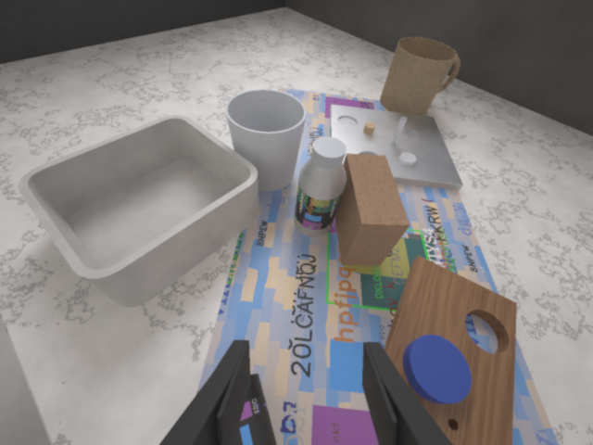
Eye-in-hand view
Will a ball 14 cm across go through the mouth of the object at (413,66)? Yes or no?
no

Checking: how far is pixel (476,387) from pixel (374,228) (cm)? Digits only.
15

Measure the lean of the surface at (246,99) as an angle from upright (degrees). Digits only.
4

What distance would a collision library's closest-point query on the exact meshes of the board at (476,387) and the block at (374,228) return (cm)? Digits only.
3

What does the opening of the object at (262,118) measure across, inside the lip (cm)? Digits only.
9

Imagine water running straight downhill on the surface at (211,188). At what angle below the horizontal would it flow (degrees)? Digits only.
0

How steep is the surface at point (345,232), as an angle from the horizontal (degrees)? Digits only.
90

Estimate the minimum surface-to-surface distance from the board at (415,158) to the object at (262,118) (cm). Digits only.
5

